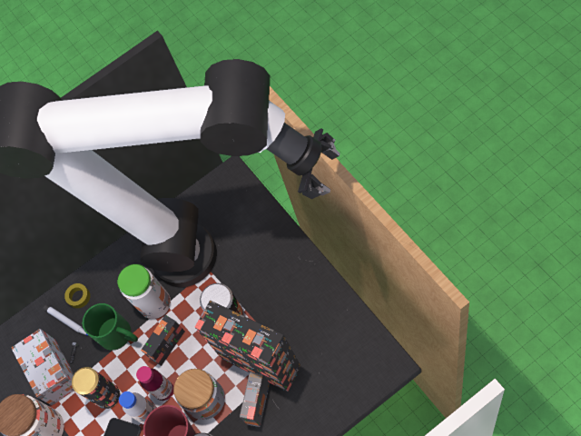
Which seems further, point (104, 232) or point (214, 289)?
point (104, 232)

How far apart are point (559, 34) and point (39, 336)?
2.002 m

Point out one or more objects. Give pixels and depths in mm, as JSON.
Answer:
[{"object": "jar", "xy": [199, 393], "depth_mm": 1655}]

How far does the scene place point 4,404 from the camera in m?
1.659

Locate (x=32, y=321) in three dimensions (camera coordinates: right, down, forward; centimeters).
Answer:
(-55.5, 22.1, 188.2)

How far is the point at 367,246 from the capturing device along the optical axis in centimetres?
185.8

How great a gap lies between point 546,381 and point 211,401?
1.180 meters

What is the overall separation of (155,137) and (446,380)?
1.028 m

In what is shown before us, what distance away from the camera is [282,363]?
161.8cm

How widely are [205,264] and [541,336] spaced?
3.772 feet

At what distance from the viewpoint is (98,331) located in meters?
1.838

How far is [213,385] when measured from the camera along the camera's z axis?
166.9 centimetres

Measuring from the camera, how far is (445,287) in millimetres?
1535

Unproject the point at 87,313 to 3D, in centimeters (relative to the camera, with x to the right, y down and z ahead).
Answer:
(-41.1, 19.4, 177.3)

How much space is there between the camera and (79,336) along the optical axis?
1850 millimetres

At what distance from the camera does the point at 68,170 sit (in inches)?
57.57

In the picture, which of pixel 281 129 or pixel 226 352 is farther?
pixel 226 352

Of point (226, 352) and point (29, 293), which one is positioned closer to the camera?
point (226, 352)
